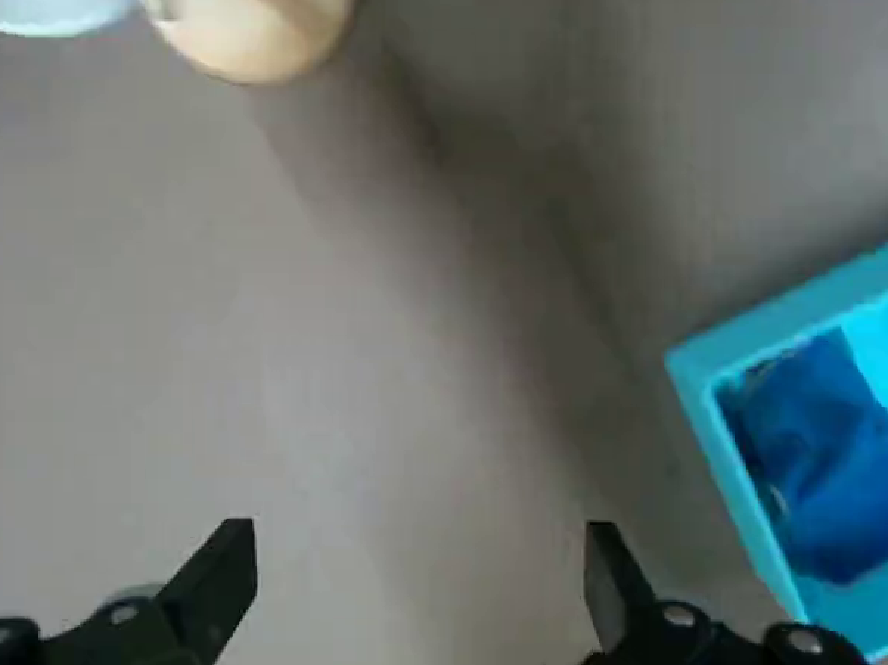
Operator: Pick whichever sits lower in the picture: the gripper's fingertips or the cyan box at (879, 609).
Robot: The cyan box at (879, 609).
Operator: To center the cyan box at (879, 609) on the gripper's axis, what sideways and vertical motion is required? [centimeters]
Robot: 32.1 centimetres to the right; 18.0 centimetres down.
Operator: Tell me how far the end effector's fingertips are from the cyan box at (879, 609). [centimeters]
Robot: 44.6 centimetres.
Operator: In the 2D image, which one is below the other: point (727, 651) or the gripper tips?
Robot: Point (727, 651).
